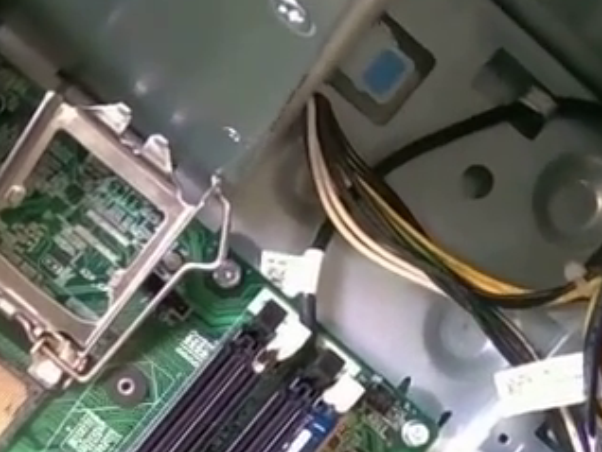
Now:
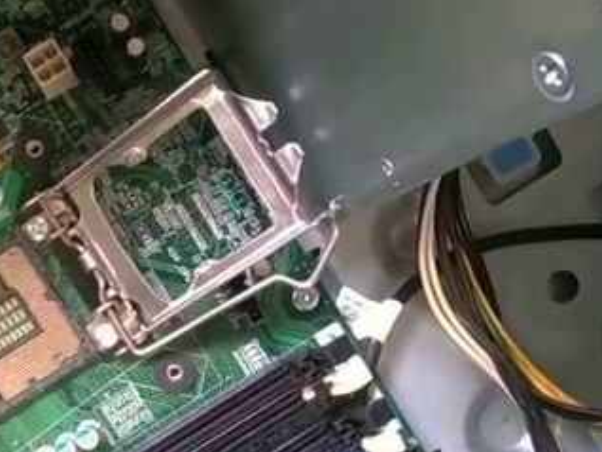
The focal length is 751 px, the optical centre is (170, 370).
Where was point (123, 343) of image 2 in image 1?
[67, 374]
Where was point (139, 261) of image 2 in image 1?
[57, 292]
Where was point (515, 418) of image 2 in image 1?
[472, 323]
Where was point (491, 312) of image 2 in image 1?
[411, 230]
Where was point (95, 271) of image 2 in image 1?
[17, 315]
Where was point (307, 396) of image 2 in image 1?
[258, 368]
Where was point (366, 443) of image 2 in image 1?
[327, 396]
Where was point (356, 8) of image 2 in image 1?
out of view
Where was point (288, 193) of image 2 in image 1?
[168, 183]
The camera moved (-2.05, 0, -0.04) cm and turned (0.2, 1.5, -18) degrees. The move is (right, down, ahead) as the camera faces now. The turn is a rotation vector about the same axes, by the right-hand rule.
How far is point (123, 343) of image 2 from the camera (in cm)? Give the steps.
Match in image 1: (67, 374)
Lens distortion: small
Without the rotation = (67, 374) rotated by (-0.2, -1.5, 18) degrees = (51, 341)
Disparity in x = 51 − 123 = -72 px
Pixels from centre = 51 − 170 = -119 px
Depth = (focal length × move right − pixels from centre × move ahead) / disparity = (751 × (-2.05) − (-119) × (-0.04)) / (-72) = (-1539.55 − 4.76) / (-72) = -1544.31 / (-72) = 21.4 cm
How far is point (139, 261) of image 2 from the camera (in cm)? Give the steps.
Match in image 1: (57, 292)
Lens distortion: small
Without the rotation = (57, 292) rotated by (-0.2, -1.5, 18) degrees = (67, 260)
Disparity in x = 67 − 139 = -72 px
Pixels from centre = 67 − 170 = -103 px
Depth = (focal length × move right − pixels from centre × move ahead) / disparity = (751 × (-2.05) − (-103) × (-0.04)) / (-72) = (-1539.55 − 4.12) / (-72) = -1543.67 / (-72) = 21.4 cm
